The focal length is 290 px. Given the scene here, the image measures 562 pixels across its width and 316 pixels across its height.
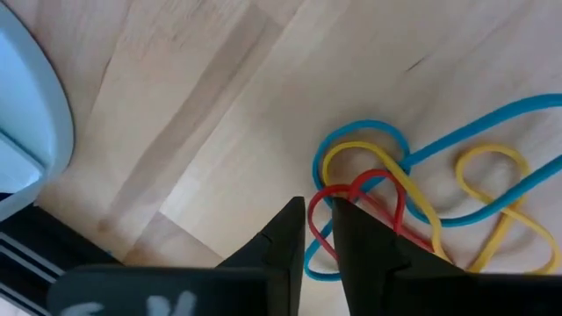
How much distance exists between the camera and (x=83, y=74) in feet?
0.379

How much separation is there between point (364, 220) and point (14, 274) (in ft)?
0.706

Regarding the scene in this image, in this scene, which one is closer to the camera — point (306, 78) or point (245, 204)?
point (306, 78)

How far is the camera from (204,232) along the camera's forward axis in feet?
0.469

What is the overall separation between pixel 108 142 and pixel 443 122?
5.44 inches

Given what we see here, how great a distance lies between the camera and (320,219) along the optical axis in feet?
0.403

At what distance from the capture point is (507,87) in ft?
0.283

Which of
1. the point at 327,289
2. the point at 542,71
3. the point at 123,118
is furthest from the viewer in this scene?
the point at 327,289

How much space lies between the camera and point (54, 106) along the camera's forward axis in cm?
11.7

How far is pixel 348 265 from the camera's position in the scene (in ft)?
0.275

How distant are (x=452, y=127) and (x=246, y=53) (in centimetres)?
7.5

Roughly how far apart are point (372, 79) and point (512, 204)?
0.225 ft

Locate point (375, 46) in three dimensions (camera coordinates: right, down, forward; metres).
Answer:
(0.029, -0.036, 0.089)

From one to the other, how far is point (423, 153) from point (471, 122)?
18 millimetres

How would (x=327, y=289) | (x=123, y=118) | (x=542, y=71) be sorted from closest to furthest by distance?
(x=542, y=71)
(x=123, y=118)
(x=327, y=289)

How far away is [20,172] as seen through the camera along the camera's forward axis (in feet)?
0.406

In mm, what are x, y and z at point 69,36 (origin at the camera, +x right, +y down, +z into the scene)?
(-83, -48, 109)

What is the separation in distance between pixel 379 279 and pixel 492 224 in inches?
2.93

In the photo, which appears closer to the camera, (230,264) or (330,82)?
(230,264)

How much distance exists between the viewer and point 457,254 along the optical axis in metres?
0.117

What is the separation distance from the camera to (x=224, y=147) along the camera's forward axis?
0.118 m

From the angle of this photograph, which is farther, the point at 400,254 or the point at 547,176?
the point at 547,176

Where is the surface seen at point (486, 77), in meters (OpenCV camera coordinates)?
(0.062, -0.026, 0.086)
